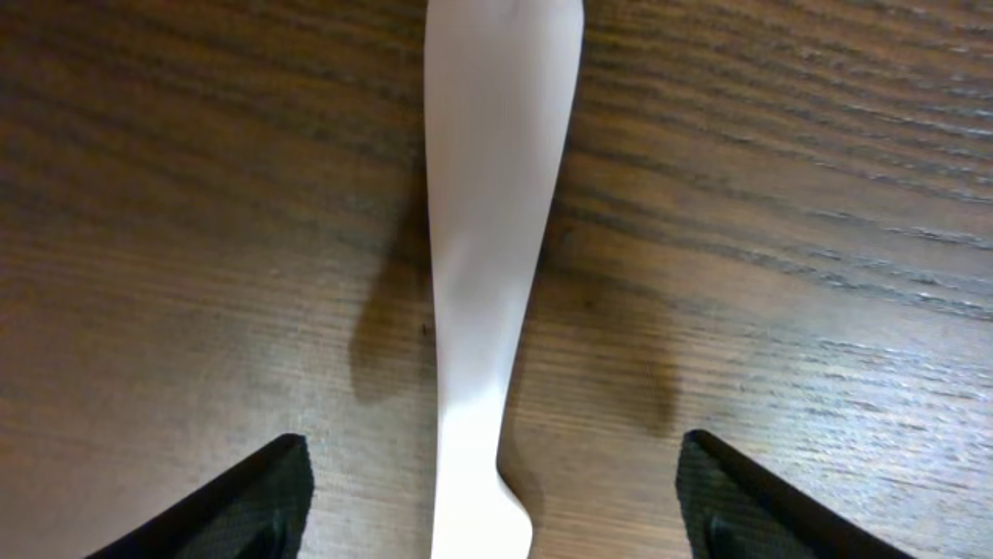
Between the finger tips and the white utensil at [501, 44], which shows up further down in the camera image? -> the finger tips
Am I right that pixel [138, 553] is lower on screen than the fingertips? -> yes
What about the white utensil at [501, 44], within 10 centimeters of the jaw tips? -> yes
